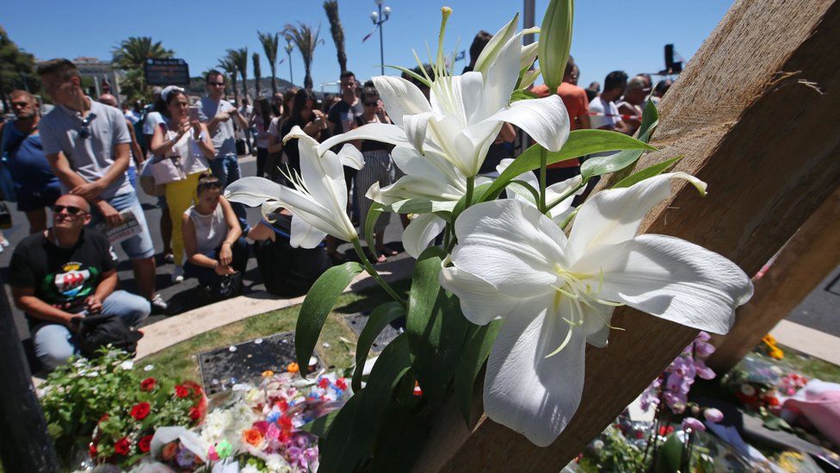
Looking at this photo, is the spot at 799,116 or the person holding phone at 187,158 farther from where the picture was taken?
the person holding phone at 187,158
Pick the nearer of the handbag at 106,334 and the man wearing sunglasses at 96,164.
the handbag
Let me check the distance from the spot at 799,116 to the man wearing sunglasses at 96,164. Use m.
3.87 m
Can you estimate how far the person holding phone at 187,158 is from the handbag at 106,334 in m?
1.91 m
